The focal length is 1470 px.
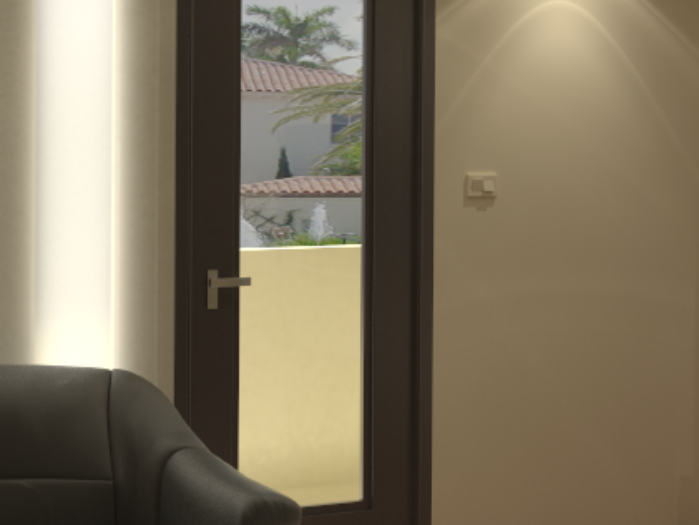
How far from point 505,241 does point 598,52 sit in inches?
32.1

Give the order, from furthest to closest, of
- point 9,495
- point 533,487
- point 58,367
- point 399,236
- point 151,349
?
point 533,487
point 399,236
point 151,349
point 58,367
point 9,495

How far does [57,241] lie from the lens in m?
4.60

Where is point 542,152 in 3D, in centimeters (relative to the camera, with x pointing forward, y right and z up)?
(555, 70, 41)

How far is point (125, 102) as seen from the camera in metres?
4.69

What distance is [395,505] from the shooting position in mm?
5363

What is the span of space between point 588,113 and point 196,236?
5.42 feet

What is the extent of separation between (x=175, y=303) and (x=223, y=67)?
80 centimetres

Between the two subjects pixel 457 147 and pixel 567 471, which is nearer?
pixel 457 147

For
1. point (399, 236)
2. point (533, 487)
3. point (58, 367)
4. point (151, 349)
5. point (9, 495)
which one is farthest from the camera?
point (533, 487)

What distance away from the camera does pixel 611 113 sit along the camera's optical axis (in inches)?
224

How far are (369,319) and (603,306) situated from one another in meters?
1.00

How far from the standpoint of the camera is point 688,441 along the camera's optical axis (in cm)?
599

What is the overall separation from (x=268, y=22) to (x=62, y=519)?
1830mm

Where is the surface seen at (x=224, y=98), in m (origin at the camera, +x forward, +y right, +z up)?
(4.91, -0.42, 0.55)

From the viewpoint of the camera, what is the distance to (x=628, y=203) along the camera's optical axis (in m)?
5.76

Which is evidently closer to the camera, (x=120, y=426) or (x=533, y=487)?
(x=120, y=426)

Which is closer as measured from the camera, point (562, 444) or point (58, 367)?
point (58, 367)

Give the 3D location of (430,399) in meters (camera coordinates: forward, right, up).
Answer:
(5.38, 0.28, -0.49)

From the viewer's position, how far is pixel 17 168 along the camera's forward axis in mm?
4519

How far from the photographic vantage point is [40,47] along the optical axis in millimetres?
4529

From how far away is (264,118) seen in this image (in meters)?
5.03

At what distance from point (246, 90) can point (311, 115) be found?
0.87ft
